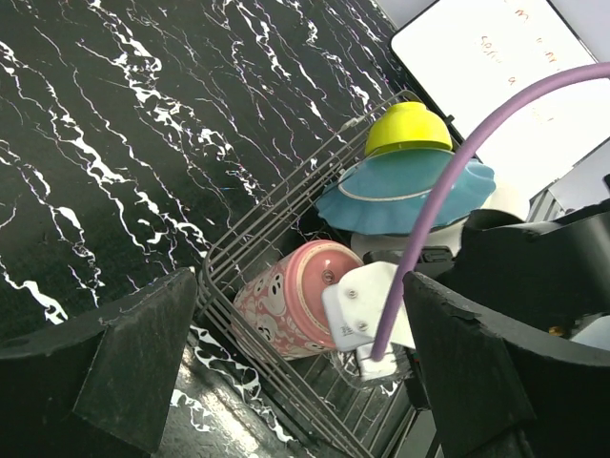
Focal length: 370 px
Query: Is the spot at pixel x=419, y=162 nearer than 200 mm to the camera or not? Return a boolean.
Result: False
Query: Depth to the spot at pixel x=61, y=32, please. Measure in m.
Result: ~0.412 m
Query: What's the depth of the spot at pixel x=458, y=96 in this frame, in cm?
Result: ~71.4 cm
